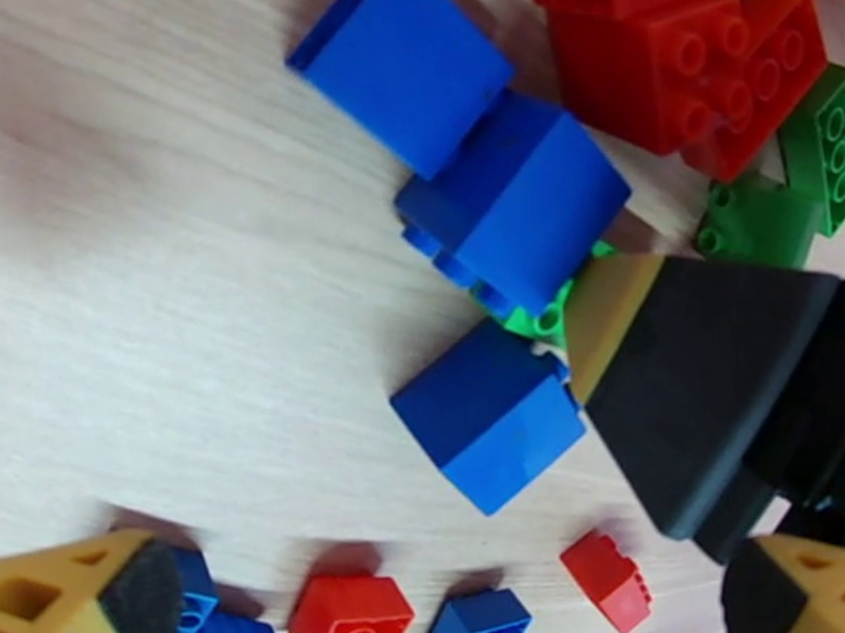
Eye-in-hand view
The estimated width of the glossy blue plastic brick at (490, 409) is 4.0 cm.
A straight line from the green brick at (820, 139) to the blue lego at (394, 52) would be 16.2 cm long.
From the camera's viewpoint, the farther of the glossy blue plastic brick at (490, 409) and the green brick at (820, 139) is the green brick.
